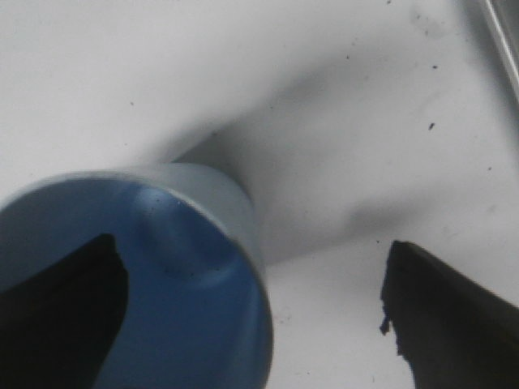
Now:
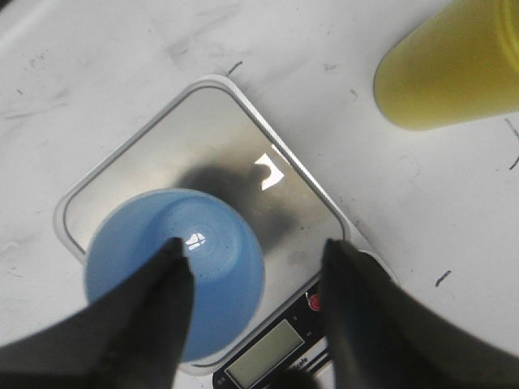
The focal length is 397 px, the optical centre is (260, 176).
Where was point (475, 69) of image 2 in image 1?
out of view
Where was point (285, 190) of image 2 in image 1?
out of view
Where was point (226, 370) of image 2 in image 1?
out of view
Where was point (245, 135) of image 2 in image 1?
out of view
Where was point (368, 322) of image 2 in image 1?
on the gripper
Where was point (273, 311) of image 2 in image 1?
out of view
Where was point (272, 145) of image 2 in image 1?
out of view
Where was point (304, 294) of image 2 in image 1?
out of view
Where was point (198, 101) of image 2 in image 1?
out of view
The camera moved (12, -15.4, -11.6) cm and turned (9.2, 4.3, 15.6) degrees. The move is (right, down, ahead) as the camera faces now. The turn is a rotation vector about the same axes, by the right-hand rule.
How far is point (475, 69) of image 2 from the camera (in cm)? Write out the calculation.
Match in image 1: out of view, so can't triangulate
Estimated depth ≈ 16.1 cm
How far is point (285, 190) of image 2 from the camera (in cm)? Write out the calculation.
Match in image 1: out of view, so can't triangulate
Estimated depth ≈ 24.5 cm
